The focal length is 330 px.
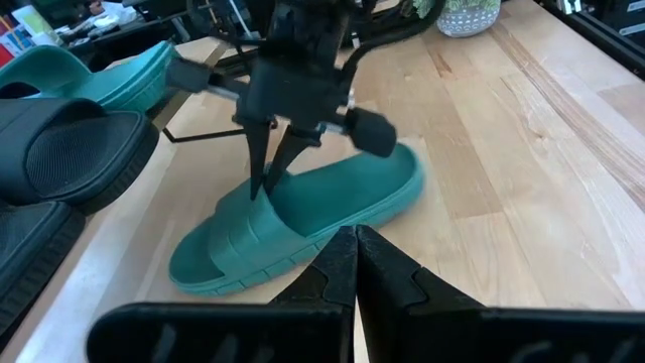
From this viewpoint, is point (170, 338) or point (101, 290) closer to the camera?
point (170, 338)

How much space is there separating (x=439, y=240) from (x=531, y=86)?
0.253 m

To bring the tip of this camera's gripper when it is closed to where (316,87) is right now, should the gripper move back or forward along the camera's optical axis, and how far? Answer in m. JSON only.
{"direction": "forward", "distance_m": 0.103}

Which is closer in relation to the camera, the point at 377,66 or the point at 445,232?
the point at 445,232

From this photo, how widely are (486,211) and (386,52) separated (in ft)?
1.245

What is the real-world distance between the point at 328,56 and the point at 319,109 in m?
0.048

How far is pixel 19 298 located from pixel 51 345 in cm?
27.6

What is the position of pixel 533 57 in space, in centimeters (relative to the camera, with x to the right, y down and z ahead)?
(28.3, -17.3, 43.8)

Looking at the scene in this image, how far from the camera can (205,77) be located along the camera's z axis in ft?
0.821

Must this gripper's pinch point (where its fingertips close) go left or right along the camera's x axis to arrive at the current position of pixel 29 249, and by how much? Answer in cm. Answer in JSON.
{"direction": "left", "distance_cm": 14.8}

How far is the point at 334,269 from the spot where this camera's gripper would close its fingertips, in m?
0.038

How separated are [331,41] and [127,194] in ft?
1.417

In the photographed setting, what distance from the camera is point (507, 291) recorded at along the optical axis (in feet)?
0.805

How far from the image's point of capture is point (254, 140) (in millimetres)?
272

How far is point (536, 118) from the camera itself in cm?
35.9

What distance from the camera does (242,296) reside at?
31.5cm

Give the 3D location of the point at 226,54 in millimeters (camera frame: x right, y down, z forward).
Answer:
(-228, -299, 748)

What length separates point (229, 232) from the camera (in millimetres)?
300

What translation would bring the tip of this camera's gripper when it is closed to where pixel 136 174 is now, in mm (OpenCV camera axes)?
(-129, -25, 94)

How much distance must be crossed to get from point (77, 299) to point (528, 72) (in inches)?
24.59

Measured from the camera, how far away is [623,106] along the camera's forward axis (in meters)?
0.335

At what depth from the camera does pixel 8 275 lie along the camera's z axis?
0.142 m

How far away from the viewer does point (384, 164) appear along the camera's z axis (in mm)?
339

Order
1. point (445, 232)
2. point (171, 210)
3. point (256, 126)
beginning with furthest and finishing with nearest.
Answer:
point (171, 210), point (445, 232), point (256, 126)

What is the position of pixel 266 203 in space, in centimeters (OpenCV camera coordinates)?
(-5.3, 1.6, 29.5)

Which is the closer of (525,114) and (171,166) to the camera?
(525,114)

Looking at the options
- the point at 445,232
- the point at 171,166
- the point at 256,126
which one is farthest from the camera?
the point at 171,166
